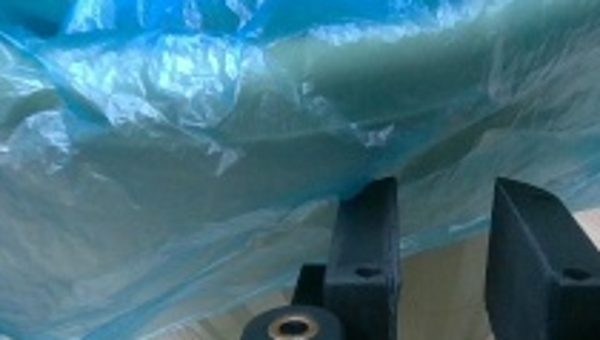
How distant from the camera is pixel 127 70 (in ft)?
0.251

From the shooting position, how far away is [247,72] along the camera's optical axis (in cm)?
7.6

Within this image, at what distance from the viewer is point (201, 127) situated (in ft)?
0.259

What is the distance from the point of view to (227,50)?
0.252 feet

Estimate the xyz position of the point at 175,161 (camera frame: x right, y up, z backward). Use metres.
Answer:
(-0.015, 0.001, -0.082)

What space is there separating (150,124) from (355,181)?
32 millimetres

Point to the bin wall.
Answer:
(435,304)

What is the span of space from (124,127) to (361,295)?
0.035 meters

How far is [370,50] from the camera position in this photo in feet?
0.258

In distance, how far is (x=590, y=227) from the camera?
27.2cm

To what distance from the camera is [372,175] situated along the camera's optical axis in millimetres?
96

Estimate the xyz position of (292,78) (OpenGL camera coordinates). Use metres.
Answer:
(-0.001, 0.011, -0.077)

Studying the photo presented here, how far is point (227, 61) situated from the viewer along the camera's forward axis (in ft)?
0.251

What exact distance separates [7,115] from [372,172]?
0.049 m
